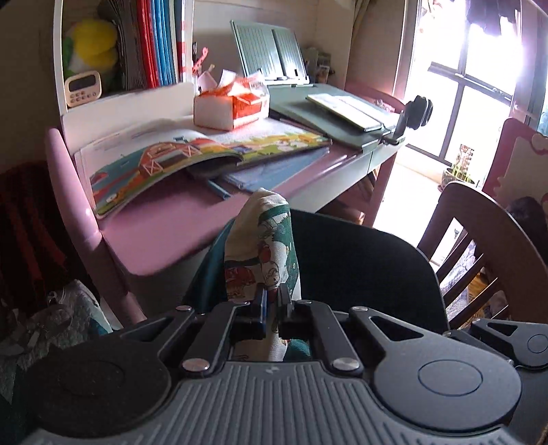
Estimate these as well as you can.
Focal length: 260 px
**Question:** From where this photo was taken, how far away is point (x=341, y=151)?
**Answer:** 44.8 cm

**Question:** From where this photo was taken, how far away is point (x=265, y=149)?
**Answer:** 35.4 cm

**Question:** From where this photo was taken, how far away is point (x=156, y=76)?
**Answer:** 41.8 cm

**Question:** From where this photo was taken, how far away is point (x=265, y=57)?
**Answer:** 68.0 cm

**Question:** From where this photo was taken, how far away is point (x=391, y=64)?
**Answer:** 91.1 cm

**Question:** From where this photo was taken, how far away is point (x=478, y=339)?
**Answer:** 12.3 cm

